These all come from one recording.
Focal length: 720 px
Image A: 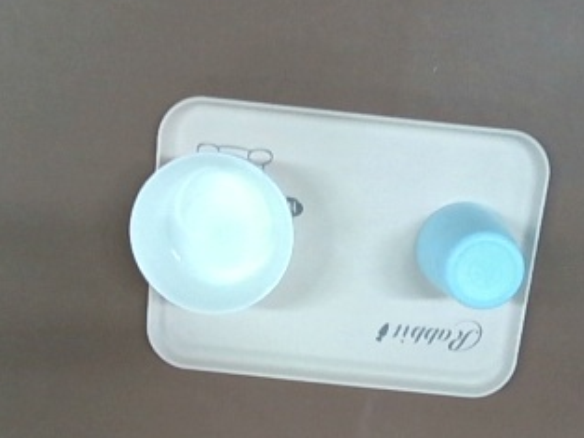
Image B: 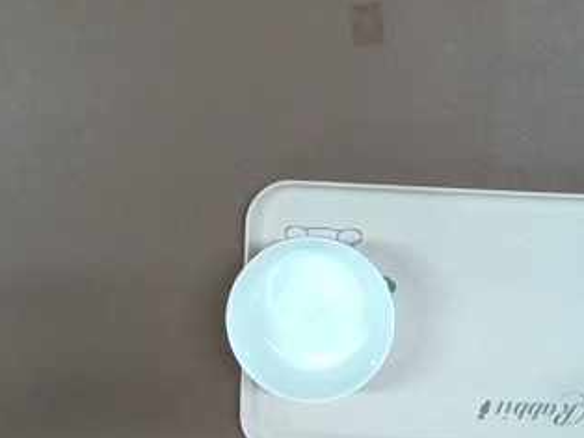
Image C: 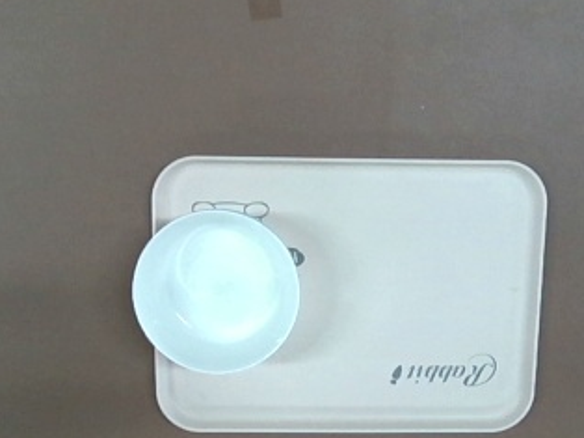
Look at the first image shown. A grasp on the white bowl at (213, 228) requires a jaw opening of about 0.12 meters.
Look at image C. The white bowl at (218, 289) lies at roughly 0.55 meters from the camera.
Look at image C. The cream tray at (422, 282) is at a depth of 0.57 meters.
